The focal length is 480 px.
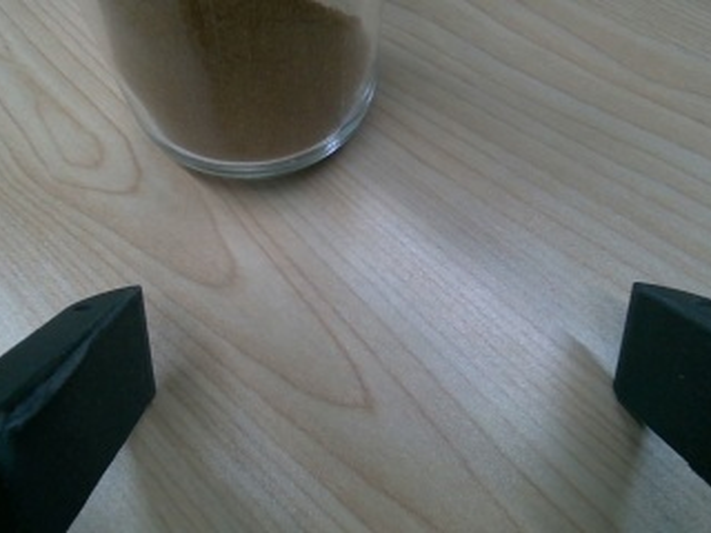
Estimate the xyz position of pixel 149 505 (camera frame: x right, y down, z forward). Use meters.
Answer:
(-0.046, 0.054, 0.106)

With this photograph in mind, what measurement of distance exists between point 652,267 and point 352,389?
94 mm

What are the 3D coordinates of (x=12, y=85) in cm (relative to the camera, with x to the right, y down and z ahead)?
(-12.4, -6.6, 16.9)

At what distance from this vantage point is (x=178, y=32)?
0.103m

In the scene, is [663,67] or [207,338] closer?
[207,338]

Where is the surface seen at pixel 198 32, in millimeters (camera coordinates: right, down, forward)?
(-34, -51, 103)

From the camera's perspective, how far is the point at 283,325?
129 mm

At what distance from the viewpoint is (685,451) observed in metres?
0.082

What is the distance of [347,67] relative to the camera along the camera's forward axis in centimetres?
13.1

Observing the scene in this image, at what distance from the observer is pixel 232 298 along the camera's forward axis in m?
0.132

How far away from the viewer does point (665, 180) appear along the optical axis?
0.158m

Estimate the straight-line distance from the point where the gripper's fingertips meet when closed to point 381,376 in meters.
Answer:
0.024

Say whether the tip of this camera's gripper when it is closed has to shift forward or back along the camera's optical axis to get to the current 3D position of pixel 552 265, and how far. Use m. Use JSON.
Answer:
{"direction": "forward", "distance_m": 0.028}

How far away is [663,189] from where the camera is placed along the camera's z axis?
15.6cm

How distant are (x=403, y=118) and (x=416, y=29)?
0.049m

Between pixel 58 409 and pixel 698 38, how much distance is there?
24.2cm

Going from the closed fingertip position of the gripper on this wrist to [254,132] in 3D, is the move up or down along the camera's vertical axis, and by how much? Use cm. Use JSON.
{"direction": "up", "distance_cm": 4.3}

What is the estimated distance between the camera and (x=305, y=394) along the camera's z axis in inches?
4.74

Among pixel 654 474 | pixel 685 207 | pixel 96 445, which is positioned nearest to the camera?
pixel 96 445

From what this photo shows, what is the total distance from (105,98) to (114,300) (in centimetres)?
12.1

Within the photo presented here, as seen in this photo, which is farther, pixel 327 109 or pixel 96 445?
pixel 327 109

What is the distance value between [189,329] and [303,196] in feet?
0.172

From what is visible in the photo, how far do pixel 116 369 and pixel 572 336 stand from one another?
0.364 ft

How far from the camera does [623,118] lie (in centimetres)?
17.1

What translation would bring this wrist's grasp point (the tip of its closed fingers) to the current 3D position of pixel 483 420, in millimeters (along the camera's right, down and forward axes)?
(27, 31, 7)

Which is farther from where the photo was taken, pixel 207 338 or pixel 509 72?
pixel 509 72

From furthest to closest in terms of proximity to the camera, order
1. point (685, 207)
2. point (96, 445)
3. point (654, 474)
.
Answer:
point (685, 207), point (654, 474), point (96, 445)
